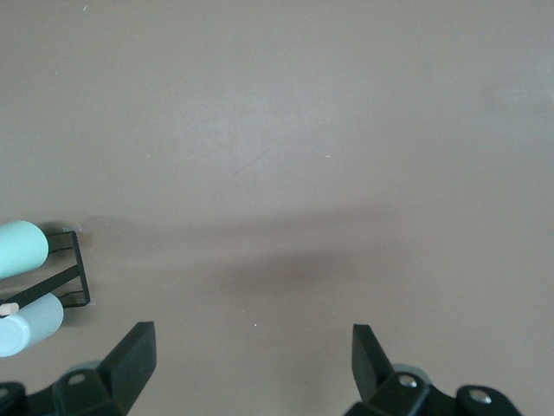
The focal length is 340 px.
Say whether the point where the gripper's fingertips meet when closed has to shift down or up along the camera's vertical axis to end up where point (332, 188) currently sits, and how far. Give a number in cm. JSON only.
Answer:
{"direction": "up", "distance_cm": 9.6}

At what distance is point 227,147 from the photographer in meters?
0.560

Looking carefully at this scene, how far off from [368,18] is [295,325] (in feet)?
1.764

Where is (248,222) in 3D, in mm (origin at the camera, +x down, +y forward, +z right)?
(22, 578, -54)

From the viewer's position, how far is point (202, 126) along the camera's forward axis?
0.554 m

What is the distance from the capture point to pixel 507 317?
0.621 meters

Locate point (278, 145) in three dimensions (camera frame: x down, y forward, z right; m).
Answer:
(-0.108, 0.563, -0.002)

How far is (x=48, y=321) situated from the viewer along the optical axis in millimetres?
483

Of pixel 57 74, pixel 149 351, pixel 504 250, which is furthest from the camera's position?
pixel 504 250

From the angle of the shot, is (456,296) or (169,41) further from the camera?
(456,296)

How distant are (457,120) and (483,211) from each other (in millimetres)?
168

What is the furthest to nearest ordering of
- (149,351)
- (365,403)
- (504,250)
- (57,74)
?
1. (504,250)
2. (57,74)
3. (149,351)
4. (365,403)

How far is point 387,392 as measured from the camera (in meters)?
0.100

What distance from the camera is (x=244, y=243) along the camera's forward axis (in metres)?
0.583

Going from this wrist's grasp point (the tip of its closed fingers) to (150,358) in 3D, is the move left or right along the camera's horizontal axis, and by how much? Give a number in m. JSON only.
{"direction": "left", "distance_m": 0.045}

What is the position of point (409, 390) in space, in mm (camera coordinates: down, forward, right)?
(54, 100, 39)

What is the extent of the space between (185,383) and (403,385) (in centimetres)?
61.3

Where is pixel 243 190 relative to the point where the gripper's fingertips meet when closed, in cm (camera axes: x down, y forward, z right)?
(-9.2, 40.7, -5.0)

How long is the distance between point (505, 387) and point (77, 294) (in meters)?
0.813

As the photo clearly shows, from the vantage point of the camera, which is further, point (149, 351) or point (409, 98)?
point (409, 98)

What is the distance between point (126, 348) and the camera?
12.5 cm

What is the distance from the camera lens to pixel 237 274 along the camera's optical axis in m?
0.589

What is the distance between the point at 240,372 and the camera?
2.013 ft

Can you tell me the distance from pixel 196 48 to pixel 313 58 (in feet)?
0.628

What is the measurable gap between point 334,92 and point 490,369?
594 millimetres

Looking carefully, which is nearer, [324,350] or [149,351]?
[149,351]

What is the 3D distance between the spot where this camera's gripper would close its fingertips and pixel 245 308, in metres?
0.453
